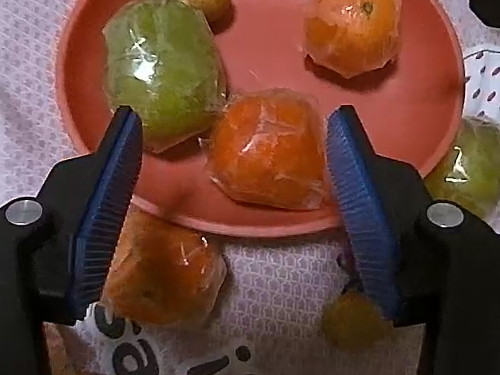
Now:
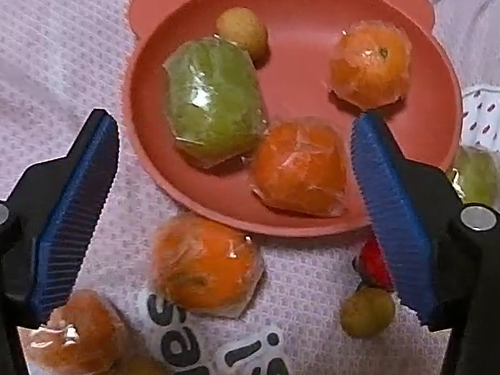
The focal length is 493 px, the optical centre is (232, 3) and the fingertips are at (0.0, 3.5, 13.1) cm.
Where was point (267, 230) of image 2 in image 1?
[228, 229]
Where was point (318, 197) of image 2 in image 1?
[288, 188]
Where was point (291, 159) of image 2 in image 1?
[253, 142]
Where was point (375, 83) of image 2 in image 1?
[357, 45]
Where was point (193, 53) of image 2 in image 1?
[134, 14]
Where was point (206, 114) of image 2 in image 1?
[148, 89]
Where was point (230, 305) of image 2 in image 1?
[189, 315]
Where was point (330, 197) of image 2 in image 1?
[303, 188]
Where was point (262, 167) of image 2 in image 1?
[221, 151]
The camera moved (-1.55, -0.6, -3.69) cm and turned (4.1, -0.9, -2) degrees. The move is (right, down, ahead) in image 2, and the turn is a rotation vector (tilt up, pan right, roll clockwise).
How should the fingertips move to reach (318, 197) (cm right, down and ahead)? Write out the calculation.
Same point in image 1: (288, 188)
Lens distortion: too large to triangulate
Estimated depth ≈ 18.1 cm
Right of the camera ≈ 3.4 cm
Down from the camera ≈ 7.6 cm
From the fingertips = (right, down, depth) − fingertips = (3.4, 7.6, 18.1) − (0.0, 3.5, 13.1) = (3.4, 4.1, 5.0) cm
If I closed now, would that point be between the fingertips? no
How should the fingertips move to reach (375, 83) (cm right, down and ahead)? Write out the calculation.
Same point in image 1: (357, 45)
Lens distortion: too large to triangulate
Estimated depth ≈ 21.2 cm
Right of the camera ≈ 6.4 cm
Down from the camera ≈ 3.6 cm
From the fingertips = (right, down, depth) − fingertips = (6.4, 3.6, 21.2) − (0.0, 3.5, 13.1) = (6.4, 0.1, 8.1) cm
If I closed now, would that point be between the fingertips? no
